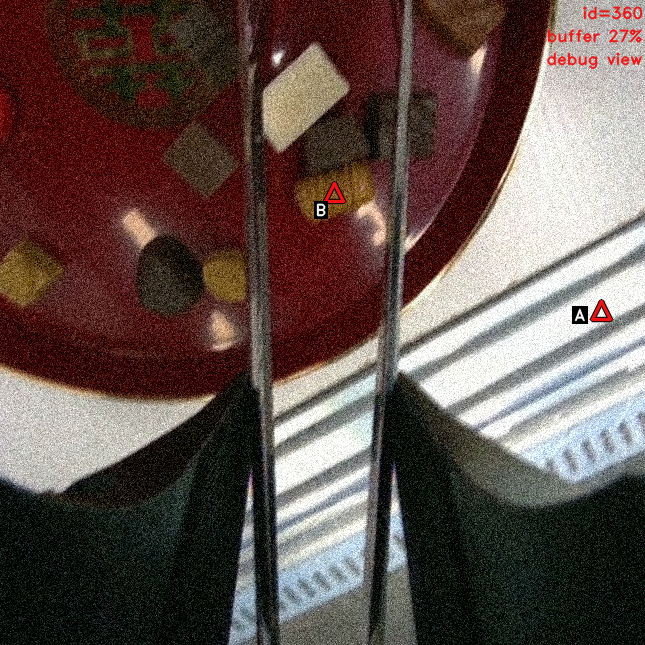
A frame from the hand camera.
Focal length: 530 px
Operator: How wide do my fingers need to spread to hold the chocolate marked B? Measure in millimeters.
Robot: 18 millimetres
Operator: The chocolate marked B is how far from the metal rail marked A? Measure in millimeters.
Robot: 149 millimetres
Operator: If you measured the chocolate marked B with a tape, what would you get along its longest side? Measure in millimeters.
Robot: 32 millimetres
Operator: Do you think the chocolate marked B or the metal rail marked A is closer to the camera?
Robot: The chocolate
